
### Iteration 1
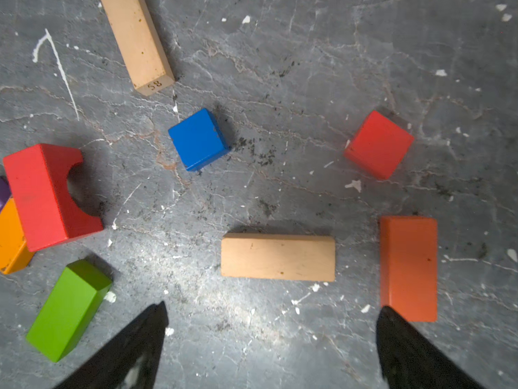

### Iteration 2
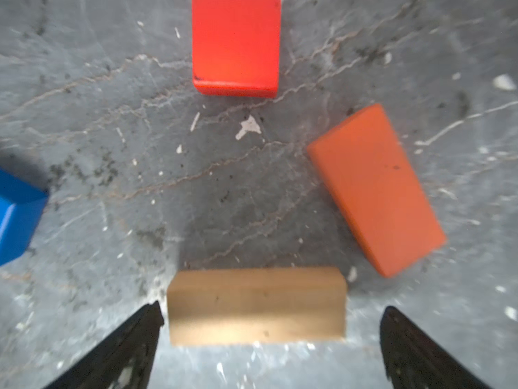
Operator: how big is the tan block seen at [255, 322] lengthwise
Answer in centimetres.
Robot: 7.4 centimeters
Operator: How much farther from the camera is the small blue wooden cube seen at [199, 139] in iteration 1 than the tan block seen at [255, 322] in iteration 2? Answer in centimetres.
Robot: 5.6 centimeters
